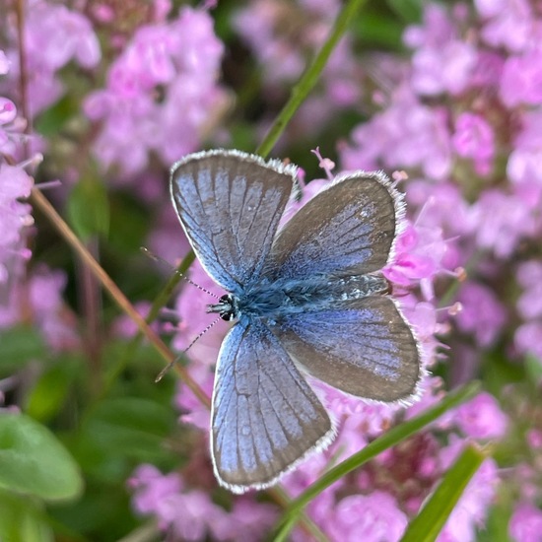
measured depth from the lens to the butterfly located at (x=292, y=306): 9.4 cm
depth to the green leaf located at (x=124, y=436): 11.3 cm
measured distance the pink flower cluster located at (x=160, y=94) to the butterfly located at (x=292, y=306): 3.3 cm
